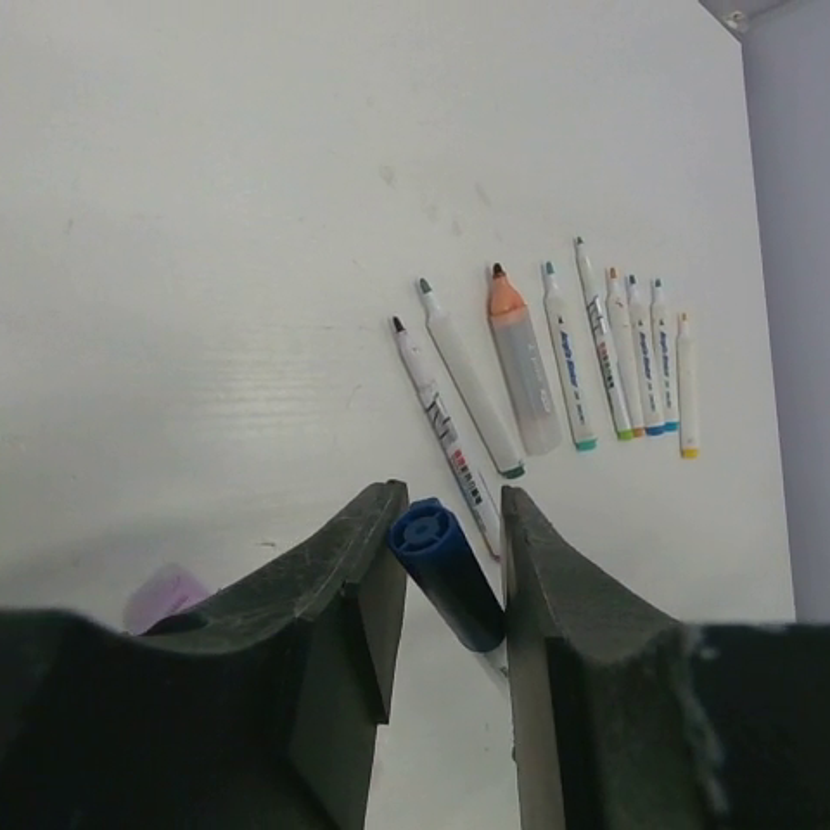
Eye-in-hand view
| the dark blue pen cap near (x=427, y=543) grasp width | 1.1cm |
| the dark blue pen cap near (x=427, y=543) z-depth | 11.5cm |
